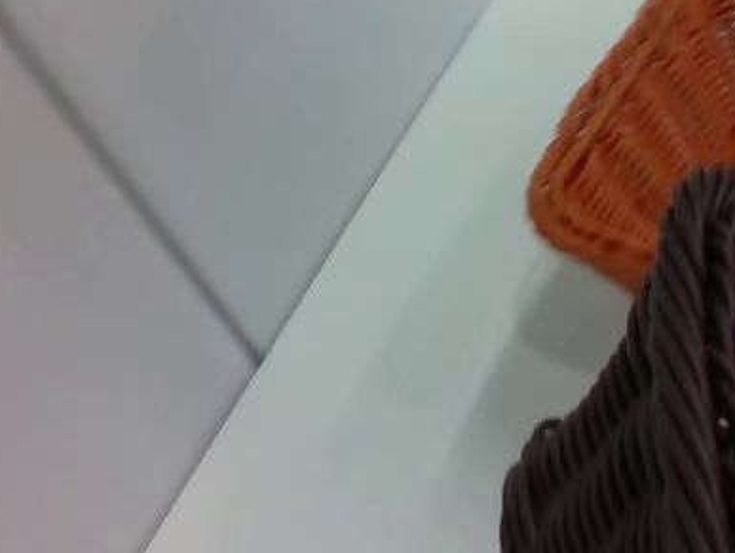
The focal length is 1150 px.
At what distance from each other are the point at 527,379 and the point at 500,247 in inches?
3.14

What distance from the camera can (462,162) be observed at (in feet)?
2.025

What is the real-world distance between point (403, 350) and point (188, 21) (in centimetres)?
18.5

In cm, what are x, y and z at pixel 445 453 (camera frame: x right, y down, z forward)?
(3.4, 7.8, 51.2)

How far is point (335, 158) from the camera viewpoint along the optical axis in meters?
0.588

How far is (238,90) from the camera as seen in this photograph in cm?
51.2

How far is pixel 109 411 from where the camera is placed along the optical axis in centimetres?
50.1

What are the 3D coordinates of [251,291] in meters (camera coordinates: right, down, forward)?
(-0.056, 0.007, 0.561)

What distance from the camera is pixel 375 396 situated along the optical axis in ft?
1.791

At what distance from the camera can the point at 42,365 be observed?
1.519 ft

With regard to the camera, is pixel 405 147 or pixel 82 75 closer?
pixel 82 75

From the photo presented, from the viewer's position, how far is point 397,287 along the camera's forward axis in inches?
22.88

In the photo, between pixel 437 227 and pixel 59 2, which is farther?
pixel 437 227

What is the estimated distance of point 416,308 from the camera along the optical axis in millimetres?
568

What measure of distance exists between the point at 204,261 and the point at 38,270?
0.303 ft

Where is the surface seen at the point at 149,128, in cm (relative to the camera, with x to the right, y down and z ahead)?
(-8.9, -6.0, 47.5)

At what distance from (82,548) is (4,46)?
0.727 ft

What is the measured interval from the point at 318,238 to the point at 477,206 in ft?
0.275

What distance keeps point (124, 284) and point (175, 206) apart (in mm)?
40

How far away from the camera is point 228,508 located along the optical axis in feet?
1.769

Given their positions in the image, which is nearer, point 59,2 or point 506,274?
point 59,2
